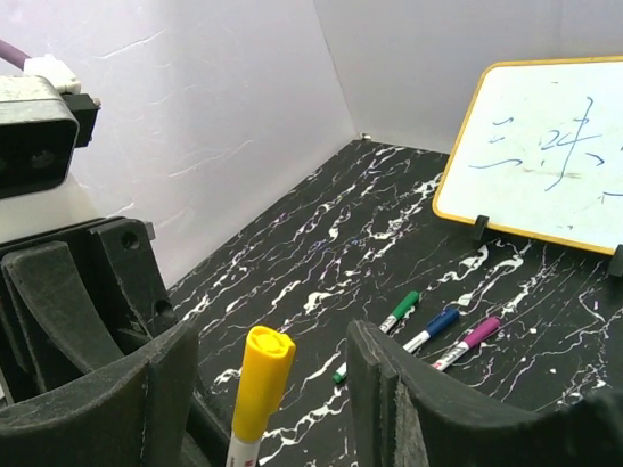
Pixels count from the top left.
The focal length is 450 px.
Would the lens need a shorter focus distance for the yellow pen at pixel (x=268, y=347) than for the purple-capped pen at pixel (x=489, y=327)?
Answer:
yes
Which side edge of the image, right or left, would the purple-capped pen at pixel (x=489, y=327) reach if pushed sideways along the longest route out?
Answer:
left
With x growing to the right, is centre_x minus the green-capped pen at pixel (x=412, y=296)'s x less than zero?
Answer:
yes
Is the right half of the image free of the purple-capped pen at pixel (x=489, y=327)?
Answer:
no
